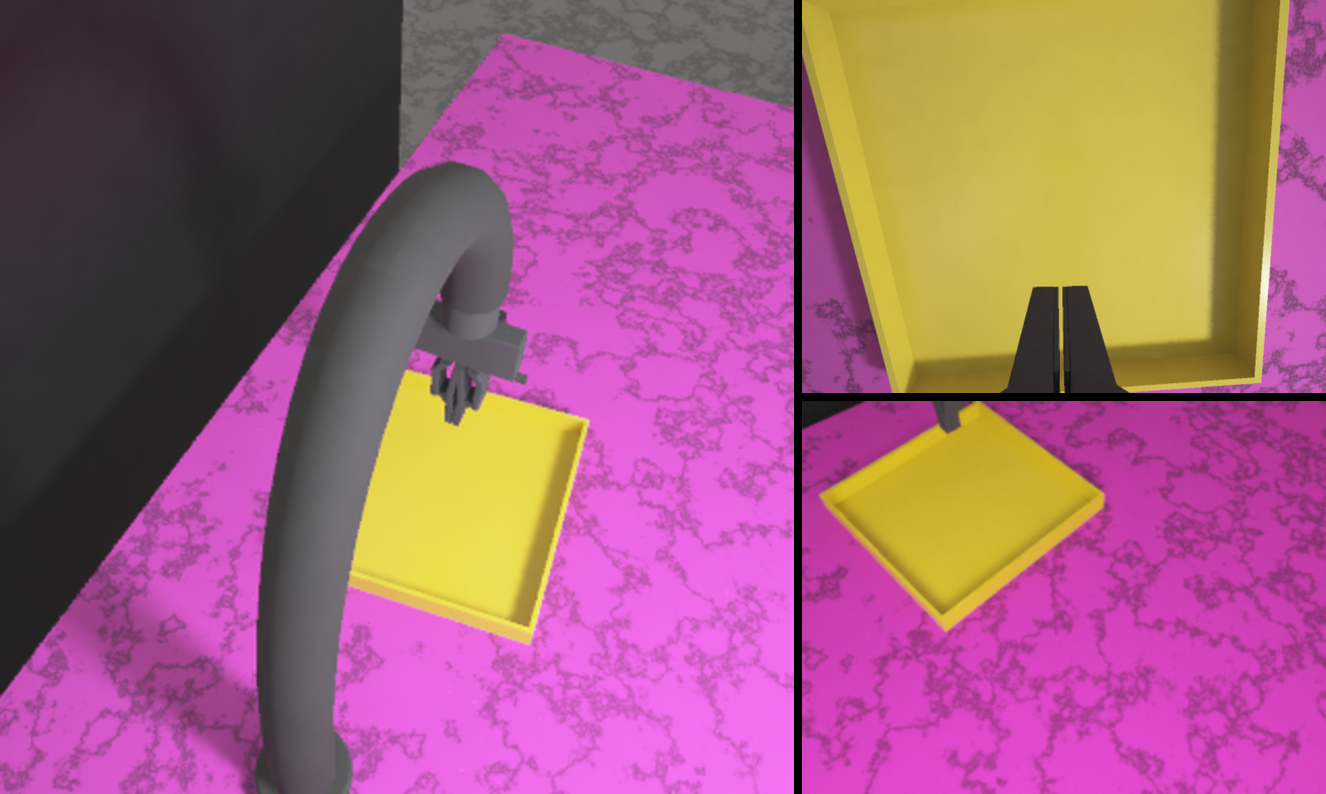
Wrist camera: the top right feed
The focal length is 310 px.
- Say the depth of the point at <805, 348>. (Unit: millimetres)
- approximately 257 mm
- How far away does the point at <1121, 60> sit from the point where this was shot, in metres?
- approximately 0.201 m
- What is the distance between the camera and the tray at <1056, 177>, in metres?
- approximately 0.220 m
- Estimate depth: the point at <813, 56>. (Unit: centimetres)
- approximately 17.9 cm
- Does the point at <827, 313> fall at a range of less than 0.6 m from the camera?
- yes
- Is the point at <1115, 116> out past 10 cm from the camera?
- yes
